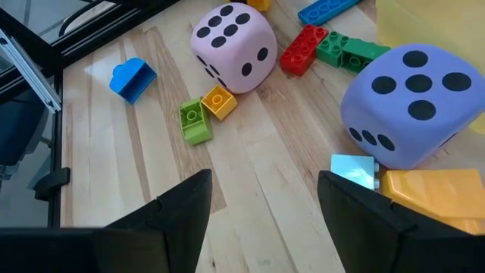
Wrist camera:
To place the purple die at (413, 101) at the yellow block at (220, 101), which direction across the image would it travel, left or right? Answer: left
What horizontal direction, left or right, takes the blue block at (133, 75) to the yellow block at (220, 101) in this picture? Answer: right
To put the purple die at (413, 101) where the pink die at (233, 40) is, should it go right or left in the photo? Answer: left
Judging by the image, which way, down or up, should the pink die at (233, 40) go to reach the yellow block at (220, 101)? Answer: down
Would getting the yellow block at (220, 101) to the purple die at (413, 101) involve moving it closer to the camera or farther from the camera? Answer: closer
